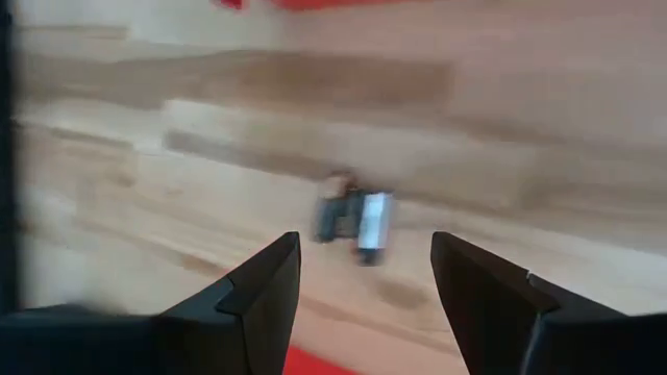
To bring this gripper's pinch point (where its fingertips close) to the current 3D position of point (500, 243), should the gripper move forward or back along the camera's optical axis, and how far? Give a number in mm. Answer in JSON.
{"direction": "forward", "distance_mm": 94}

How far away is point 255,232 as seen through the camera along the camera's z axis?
10.72 inches

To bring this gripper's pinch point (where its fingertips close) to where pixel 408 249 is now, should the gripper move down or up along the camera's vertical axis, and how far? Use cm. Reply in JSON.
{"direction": "down", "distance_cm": 2.3}

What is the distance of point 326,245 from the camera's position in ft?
0.82

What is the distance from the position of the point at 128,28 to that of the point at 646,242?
40.4cm

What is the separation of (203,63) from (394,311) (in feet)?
0.79

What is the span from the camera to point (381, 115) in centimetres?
22.0

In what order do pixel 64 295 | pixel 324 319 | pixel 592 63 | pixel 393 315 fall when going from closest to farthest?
pixel 592 63
pixel 393 315
pixel 324 319
pixel 64 295

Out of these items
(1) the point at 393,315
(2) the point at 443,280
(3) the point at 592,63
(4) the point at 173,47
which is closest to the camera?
(2) the point at 443,280

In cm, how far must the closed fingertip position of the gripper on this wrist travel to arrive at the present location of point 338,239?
13.7

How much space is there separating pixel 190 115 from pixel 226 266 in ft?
0.43

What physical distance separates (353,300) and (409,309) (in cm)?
4.0

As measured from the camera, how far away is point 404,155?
21.8cm

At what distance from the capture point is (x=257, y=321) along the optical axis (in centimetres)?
6.4

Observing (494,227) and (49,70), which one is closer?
(494,227)

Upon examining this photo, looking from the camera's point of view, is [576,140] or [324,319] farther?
[324,319]

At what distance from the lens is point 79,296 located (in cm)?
38.1

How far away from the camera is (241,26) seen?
25.2 cm

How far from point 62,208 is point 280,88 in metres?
0.31

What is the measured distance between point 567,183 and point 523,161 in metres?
0.03

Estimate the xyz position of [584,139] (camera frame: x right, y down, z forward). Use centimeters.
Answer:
(13.1, -2.6, 18.0)

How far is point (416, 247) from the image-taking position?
0.22 m

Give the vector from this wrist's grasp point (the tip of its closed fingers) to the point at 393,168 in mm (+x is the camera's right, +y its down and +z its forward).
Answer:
(24, -31, 113)

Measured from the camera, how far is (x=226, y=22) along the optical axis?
25.6cm

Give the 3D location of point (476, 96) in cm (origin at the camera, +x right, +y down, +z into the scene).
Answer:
(8.0, -5.3, 19.7)

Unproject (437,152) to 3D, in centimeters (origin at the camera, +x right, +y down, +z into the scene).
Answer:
(6.0, -2.2, 21.0)

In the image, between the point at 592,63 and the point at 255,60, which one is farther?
the point at 255,60
